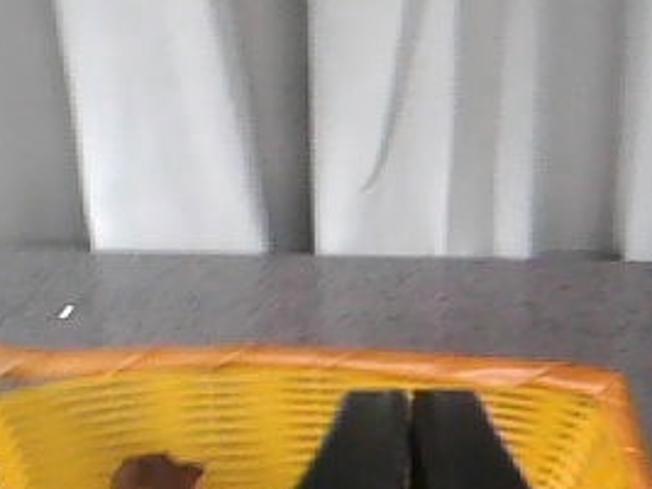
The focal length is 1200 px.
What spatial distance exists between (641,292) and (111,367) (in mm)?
311

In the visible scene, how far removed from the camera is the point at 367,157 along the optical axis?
0.67m

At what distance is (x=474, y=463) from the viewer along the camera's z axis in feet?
0.32

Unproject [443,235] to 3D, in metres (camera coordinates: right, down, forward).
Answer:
(0.068, -0.005, 0.697)

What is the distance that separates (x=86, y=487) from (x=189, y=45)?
23.4 centimetres

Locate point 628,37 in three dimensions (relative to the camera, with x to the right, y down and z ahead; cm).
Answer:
(16.4, -11.1, 63.7)

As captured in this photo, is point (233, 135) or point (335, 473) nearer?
point (335, 473)

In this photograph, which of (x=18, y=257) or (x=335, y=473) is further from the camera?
(x=18, y=257)

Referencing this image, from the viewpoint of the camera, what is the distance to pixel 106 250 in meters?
0.72

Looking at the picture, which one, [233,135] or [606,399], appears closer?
[606,399]

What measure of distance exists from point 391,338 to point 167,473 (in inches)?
7.01

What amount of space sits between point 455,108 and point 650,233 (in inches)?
5.73

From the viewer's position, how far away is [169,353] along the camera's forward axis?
0.53 meters

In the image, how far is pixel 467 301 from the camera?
0.67 metres

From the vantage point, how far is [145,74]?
0.65 meters

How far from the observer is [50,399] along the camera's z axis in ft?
1.72

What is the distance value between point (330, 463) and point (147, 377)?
437 millimetres

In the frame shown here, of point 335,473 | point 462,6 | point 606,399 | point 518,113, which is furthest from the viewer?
point 518,113

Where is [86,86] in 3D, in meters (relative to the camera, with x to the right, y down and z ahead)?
(-0.129, -0.086, 0.660)

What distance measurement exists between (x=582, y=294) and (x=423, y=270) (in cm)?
9.2

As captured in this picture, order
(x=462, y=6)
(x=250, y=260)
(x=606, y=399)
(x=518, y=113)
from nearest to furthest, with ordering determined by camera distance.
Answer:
(x=606, y=399), (x=462, y=6), (x=518, y=113), (x=250, y=260)

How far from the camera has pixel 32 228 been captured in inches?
29.35

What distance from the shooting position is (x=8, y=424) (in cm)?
52.0
